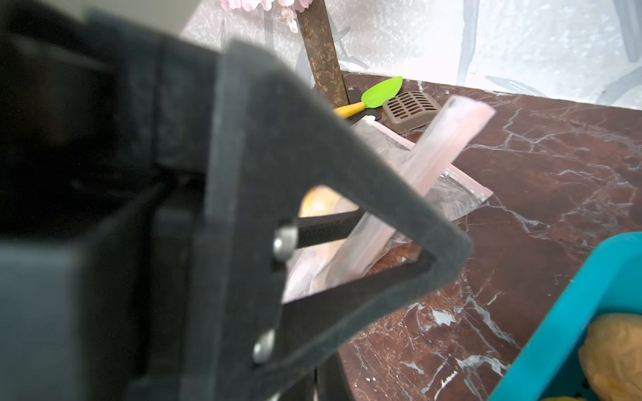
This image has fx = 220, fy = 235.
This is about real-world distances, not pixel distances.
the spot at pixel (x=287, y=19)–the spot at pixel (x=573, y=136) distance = 17.2 in.
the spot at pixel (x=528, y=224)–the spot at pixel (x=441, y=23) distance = 14.8 in.
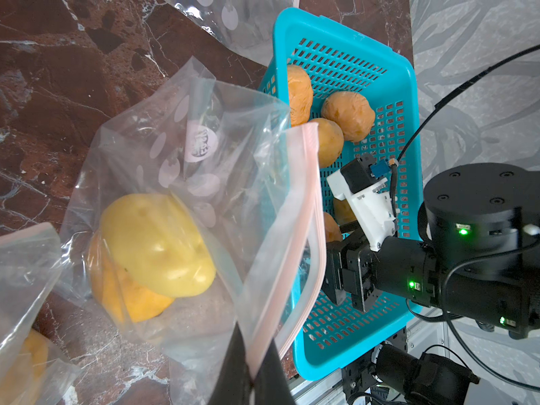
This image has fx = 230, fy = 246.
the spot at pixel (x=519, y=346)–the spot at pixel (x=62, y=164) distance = 35.2 in.
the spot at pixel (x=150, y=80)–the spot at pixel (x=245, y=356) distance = 10.8 in.
